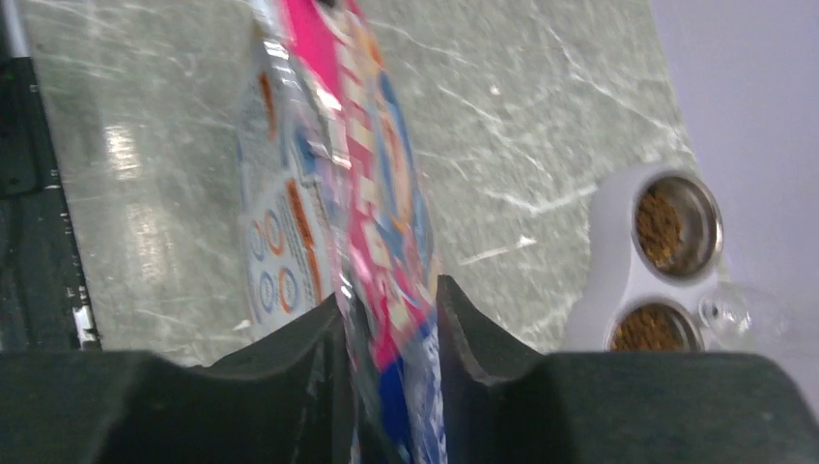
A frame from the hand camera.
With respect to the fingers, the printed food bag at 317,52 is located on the left.
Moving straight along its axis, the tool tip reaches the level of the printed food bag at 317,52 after 52 millimeters.
